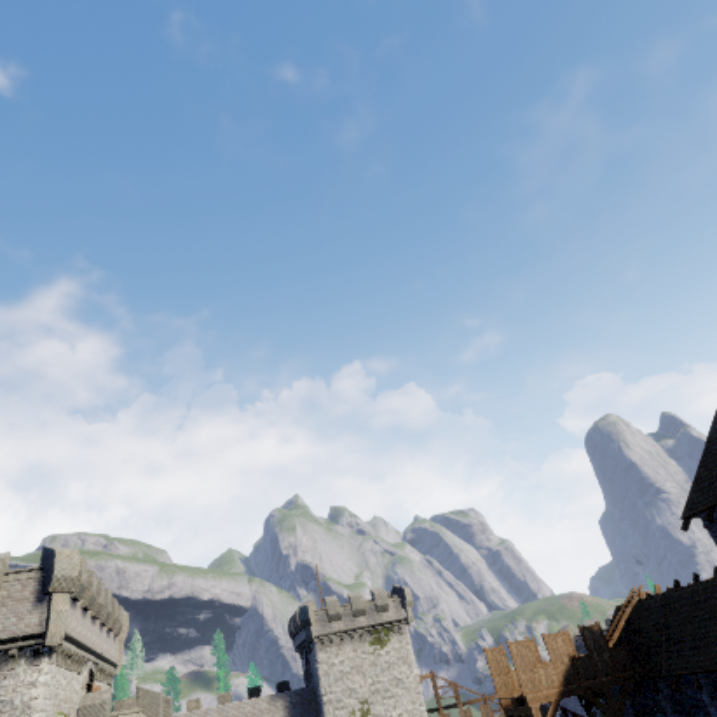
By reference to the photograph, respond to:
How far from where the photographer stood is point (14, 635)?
2625 centimetres

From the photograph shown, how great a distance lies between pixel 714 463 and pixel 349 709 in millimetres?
42563

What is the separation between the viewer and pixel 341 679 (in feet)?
190

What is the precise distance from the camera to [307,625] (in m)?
59.0

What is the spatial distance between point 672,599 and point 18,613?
1240 inches

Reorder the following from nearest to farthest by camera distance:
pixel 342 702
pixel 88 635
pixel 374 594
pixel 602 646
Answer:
pixel 602 646 → pixel 88 635 → pixel 342 702 → pixel 374 594

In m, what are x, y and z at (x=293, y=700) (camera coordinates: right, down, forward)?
(-6.65, 31.99, 58.48)

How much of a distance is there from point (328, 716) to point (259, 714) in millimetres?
6734

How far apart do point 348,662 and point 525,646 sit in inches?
1344

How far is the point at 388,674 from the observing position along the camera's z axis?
59.1 meters

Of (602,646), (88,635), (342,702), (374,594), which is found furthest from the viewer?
(374,594)

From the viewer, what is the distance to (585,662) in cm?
2988

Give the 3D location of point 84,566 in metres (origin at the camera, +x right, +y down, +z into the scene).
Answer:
(-14.47, 10.47, 30.05)

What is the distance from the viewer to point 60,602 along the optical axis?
27333mm

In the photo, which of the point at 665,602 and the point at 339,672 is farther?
the point at 339,672

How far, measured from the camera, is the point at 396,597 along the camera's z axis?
6224cm

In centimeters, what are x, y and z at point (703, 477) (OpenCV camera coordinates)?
(1718, 554, 3036)

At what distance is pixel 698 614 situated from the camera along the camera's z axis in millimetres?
28612

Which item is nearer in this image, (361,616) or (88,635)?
(88,635)

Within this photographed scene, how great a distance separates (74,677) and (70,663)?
168cm

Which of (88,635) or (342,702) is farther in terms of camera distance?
(342,702)

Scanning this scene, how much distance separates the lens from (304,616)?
59.2 metres

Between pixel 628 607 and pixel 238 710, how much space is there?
40271mm
